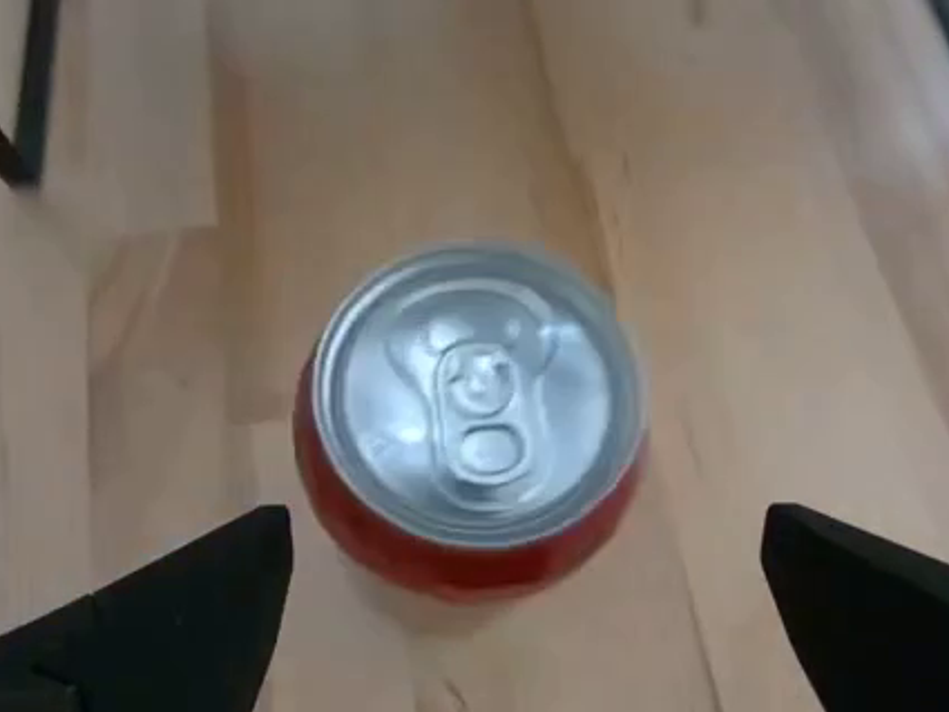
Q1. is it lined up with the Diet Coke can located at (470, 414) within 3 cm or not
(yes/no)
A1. yes

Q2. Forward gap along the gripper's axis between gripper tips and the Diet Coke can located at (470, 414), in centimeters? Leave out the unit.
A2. 1.9

